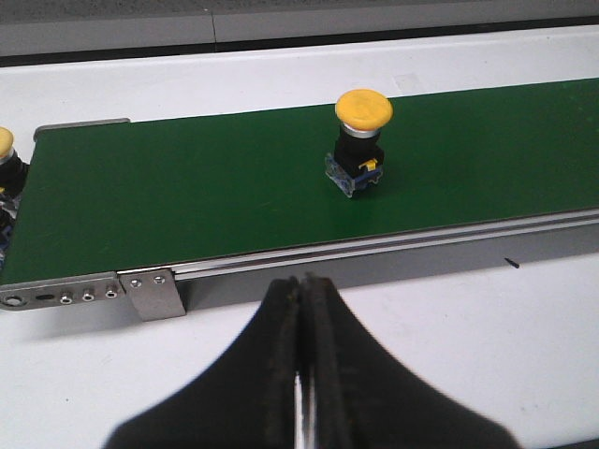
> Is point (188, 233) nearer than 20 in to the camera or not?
Yes.
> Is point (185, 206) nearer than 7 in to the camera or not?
No.
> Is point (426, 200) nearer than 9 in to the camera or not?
No.
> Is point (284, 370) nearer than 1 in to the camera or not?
No.
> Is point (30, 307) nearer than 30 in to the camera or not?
Yes.
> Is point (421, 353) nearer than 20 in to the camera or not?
Yes.
